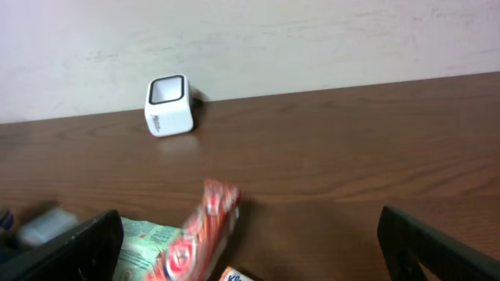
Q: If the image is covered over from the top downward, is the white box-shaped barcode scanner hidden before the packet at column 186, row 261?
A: Yes
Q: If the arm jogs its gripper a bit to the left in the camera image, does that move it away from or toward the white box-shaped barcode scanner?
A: Toward
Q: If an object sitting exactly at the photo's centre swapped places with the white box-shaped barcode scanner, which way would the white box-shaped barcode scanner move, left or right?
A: Right
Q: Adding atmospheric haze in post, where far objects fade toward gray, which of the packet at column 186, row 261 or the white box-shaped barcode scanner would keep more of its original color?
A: The packet
